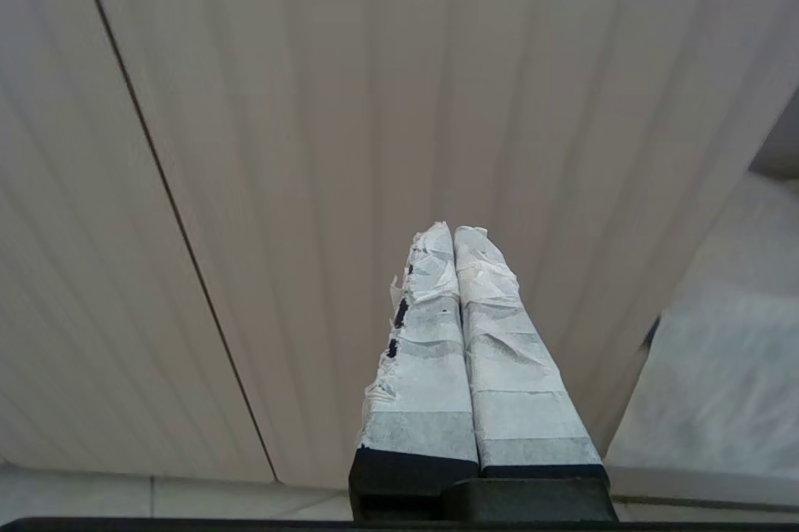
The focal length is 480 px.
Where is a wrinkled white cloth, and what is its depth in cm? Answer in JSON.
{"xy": [757, 403], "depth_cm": 55.0}
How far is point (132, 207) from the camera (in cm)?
37.5
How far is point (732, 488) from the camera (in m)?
0.709
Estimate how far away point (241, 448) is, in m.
0.639
